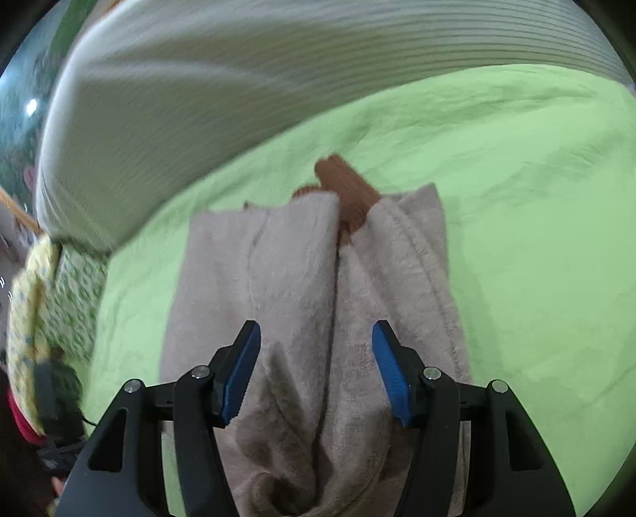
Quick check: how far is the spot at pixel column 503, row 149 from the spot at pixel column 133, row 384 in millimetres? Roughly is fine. Around 311 millimeters, point to point.
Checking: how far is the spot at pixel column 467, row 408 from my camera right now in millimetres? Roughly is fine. Somewhere near 61 millimeters.
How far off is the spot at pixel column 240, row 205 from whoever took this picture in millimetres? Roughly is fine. Roughly 295 millimeters.
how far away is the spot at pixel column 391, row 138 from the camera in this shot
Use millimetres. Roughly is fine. Roughly 228 millimeters from the viewpoint.
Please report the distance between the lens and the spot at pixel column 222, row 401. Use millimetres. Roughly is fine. 66 millimeters, roughly.
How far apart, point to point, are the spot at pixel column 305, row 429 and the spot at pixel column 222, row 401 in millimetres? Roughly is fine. I'd say 81 millimeters.
